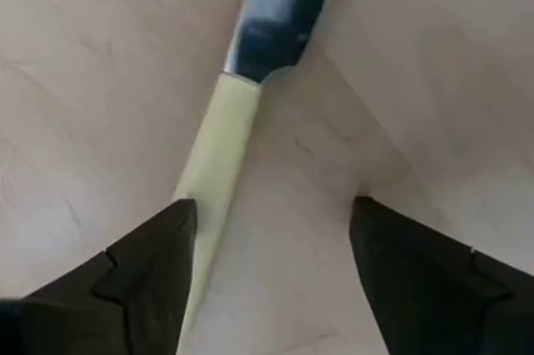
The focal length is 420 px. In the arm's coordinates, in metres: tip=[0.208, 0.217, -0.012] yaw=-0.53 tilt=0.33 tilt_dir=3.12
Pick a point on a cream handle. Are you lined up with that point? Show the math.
Cream handle: at (211, 167)
Spot straight below the gripper: (270, 215)
Gap right in the picture ≈ -0.013 m
Gap up in the picture ≈ 0.017 m
Picture right, in the arm's axes = (cos(yaw), sin(yaw)) = (cos(-0.53), sin(-0.53)) = (0.863, -0.506)
Picture up, in the arm's axes = (-sin(yaw), cos(yaw)) = (0.506, 0.863)
Move = gap right × picture right + gap up × picture up = -0.013 × (0.863, -0.506) + 0.017 × (0.506, 0.863) = (-0.003, 0.021) m
Target = tip + move = (0.208, 0.217) + (-0.003, 0.021) = (0.205, 0.238) m
Distance to move = √((-0.003)² + 0.021²) = 0.021 m
Lined up (within 0.02 m)? 0.021 ≥ 0.02, so no
